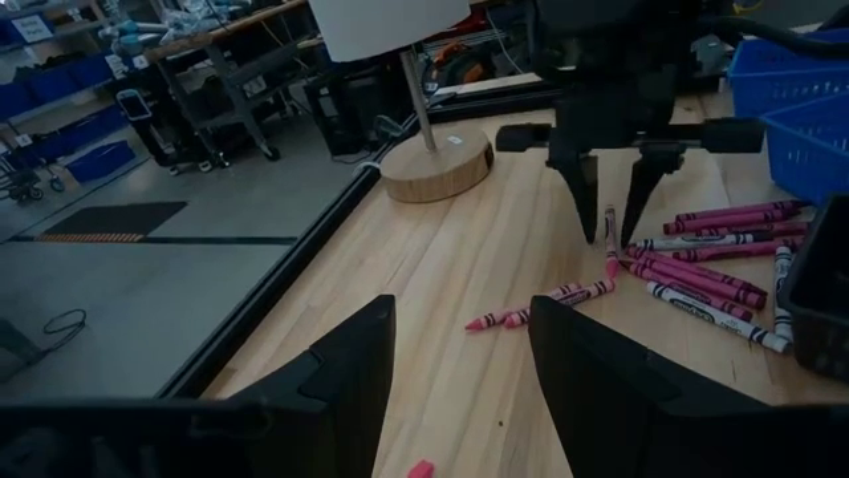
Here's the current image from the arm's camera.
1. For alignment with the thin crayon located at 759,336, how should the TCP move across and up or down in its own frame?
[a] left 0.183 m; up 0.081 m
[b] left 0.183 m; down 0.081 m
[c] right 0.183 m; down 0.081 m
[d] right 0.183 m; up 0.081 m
[c] right 0.183 m; down 0.081 m
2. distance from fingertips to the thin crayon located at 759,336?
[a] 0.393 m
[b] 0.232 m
[b] 0.232 m
